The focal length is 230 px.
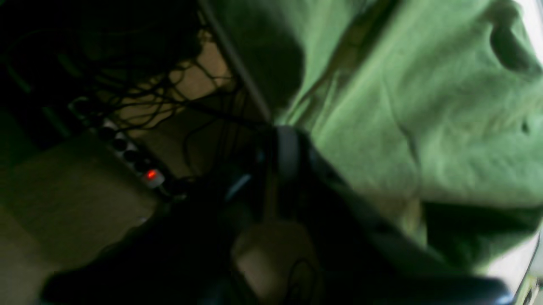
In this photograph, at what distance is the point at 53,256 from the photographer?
62.9 cm

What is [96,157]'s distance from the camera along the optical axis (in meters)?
0.67

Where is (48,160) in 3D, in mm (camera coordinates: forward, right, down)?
(620, -621, 16)

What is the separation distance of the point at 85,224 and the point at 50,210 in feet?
0.30

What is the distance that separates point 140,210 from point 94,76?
16.02 inches

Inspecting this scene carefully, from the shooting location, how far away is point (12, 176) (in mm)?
580

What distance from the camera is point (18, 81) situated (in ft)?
1.80

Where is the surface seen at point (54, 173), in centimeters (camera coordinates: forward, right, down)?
(62.6, -61.2, 5.0)

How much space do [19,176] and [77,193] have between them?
0.434 feet

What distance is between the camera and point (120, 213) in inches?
27.71

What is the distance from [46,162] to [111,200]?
0.19 m

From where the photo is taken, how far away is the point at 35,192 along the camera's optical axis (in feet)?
1.99

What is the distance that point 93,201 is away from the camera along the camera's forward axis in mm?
670

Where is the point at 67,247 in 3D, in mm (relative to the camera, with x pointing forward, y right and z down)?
(644, -593, 262)

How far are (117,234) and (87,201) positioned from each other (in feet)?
0.43

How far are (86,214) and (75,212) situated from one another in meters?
0.03

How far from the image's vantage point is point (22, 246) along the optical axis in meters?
0.59

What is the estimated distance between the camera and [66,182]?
639 mm
